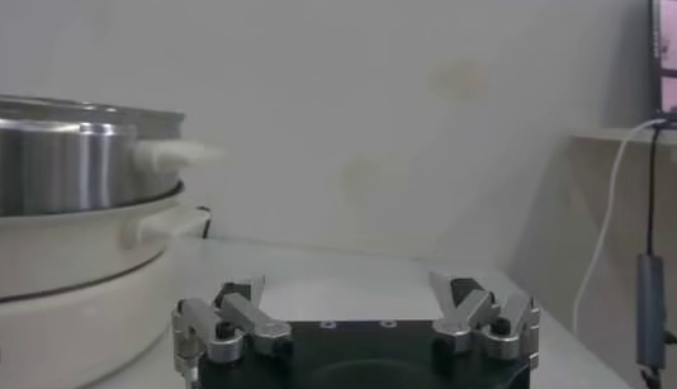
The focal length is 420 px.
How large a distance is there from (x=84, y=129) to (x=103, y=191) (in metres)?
0.046

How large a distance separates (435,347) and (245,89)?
62.3 centimetres

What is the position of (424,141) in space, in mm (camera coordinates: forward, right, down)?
(728, 147, -92)

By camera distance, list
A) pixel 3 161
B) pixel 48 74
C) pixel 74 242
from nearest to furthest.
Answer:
pixel 3 161 → pixel 74 242 → pixel 48 74

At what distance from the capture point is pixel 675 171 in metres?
0.713

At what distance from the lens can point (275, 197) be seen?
73.2 cm

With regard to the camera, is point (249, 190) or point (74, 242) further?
point (249, 190)

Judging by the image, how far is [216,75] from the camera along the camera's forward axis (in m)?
0.695

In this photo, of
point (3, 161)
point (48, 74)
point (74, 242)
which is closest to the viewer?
point (3, 161)

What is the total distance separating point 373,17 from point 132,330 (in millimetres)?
579

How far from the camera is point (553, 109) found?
0.727 m

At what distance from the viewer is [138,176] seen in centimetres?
32.9

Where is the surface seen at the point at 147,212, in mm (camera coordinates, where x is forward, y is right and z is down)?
(334, -153, 14)

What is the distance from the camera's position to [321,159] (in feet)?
2.380

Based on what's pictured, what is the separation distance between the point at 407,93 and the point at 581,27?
1.028ft

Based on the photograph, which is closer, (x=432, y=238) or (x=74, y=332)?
(x=74, y=332)

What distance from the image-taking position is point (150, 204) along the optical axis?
335mm

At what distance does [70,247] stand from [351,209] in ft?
1.627

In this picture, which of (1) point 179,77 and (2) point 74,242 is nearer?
(2) point 74,242

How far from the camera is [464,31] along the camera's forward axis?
0.700 meters

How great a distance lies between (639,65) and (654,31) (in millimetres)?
70

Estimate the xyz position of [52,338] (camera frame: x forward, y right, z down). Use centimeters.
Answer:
(29.6, -20.4, 10.3)

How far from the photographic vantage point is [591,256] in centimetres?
77.5
